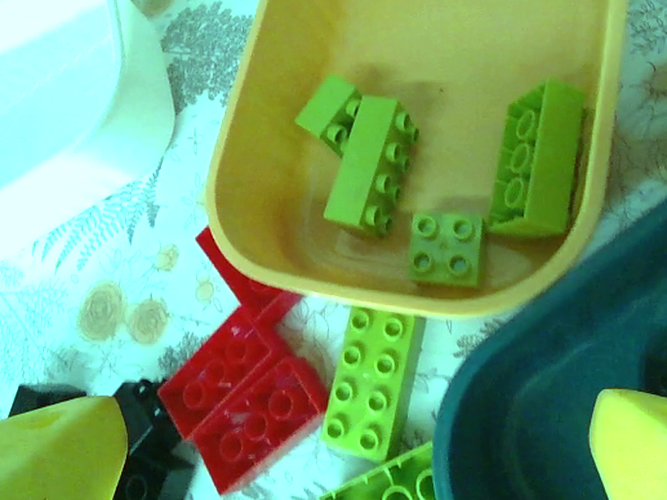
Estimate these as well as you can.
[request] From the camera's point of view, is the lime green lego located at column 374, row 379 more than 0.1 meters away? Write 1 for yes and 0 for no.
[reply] 1
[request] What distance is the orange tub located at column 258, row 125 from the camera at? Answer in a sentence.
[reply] The estimated depth of the orange tub located at column 258, row 125 from the camera is 0.247 meters.
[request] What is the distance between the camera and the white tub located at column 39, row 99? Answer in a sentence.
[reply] From the lens, the white tub located at column 39, row 99 is about 0.406 meters away.
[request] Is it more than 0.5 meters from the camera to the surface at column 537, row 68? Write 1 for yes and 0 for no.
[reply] 0
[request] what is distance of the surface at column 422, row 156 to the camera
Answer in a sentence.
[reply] The surface at column 422, row 156 is at a depth of 0.257 meters.
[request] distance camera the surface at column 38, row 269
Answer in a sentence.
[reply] The z-distance from the camera to the surface at column 38, row 269 is 0.361 meters.
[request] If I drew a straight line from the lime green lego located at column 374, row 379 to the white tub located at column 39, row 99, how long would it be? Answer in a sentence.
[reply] Measured in 3D, the distance from the lime green lego located at column 374, row 379 to the white tub located at column 39, row 99 is 0.361 meters.
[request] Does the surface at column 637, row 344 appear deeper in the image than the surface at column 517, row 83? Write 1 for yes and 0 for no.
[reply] 0
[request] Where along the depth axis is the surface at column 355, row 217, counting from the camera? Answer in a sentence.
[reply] The camera sees the surface at column 355, row 217 at a depth of 0.229 meters.
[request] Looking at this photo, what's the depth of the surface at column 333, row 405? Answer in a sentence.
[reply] The distance between the camera and the surface at column 333, row 405 comes out to 0.228 meters.
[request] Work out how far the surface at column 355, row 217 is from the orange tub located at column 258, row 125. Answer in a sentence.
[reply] Taking depth into account, the surface at column 355, row 217 and the orange tub located at column 258, row 125 are 0.068 meters apart.
